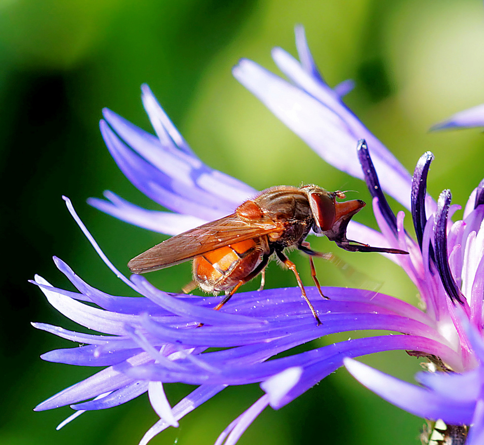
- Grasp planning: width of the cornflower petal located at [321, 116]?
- 0.3 cm.
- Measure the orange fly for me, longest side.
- 1.2 cm.
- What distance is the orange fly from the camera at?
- 4.4 cm.
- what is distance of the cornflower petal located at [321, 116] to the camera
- 4.9 cm.
